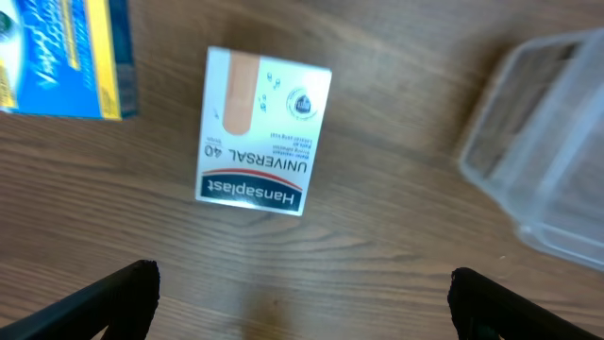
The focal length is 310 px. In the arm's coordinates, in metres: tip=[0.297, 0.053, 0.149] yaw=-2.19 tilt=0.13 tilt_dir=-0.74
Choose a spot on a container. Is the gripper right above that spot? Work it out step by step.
Container: pixel (531, 160)
Going straight down, the gripper lands at: (299, 160)
Offset right in the picture ≈ 0.126 m
Offset up in the picture ≈ 0.016 m
Picture right, in the arm's axes = (cos(yaw), sin(yaw)) = (cos(-2.19), sin(-2.19)) = (-0.580, -0.814)
Picture up, in the arm's axes = (-sin(yaw), cos(yaw)) = (0.814, -0.580)
Move = offset right × picture right + offset up × picture up = 0.126 × (-0.580, -0.814) + 0.016 × (0.814, -0.580) = (-0.060, -0.112) m
New position = tip + move = (0.297, 0.053) + (-0.060, -0.112) = (0.237, -0.059) m
Length of the move = √((-0.060)² + (-0.112)²) = 0.127 m
Lined up (within 0.02 m)? 0.127 ≥ 0.02, so no
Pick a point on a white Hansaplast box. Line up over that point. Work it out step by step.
White Hansaplast box: pixel (265, 93)
Going straight down, the gripper lands at: (299, 160)
Offset right in the picture ≈ -0.023 m
Offset up in the picture ≈ 0.046 m
Picture right, in the arm's axes = (cos(yaw), sin(yaw)) = (cos(-2.19), sin(-2.19)) = (-0.580, -0.814)
Picture up, in the arm's axes = (-sin(yaw), cos(yaw)) = (0.814, -0.580)
Move = offset right × picture right + offset up × picture up = -0.023 × (-0.580, -0.814) + 0.046 × (0.814, -0.580) = (0.051, -0.008) m
New position = tip + move = (0.297, 0.053) + (0.051, -0.008) = (0.348, 0.045) m
Length of the move = √(0.051² + (-0.008)²) = 0.052 m
Lined up already (within 0.02 m)? 0.052 ≥ 0.02, so no
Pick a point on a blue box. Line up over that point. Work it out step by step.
Blue box: pixel (68, 76)
Going straight down, the gripper lands at: (299, 160)
Offset right in the picture ≈ -0.154 m
Offset up in the picture ≈ 0.056 m
Picture right, in the arm's axes = (cos(yaw), sin(yaw)) = (cos(-2.19), sin(-2.19)) = (-0.580, -0.814)
Picture up, in the arm's axes = (-sin(yaw), cos(yaw)) = (0.814, -0.580)
Move = offset right × picture right + offset up × picture up = -0.154 × (-0.580, -0.814) + 0.056 × (0.814, -0.580) = (0.135, 0.093) m
New position = tip + move = (0.297, 0.053) + (0.135, 0.093) = (0.432, 0.146) m
Length of the move = √(0.135² + 0.093²) = 0.164 m
Lined up already (within 0.02 m)? 0.164 ≥ 0.02, so no
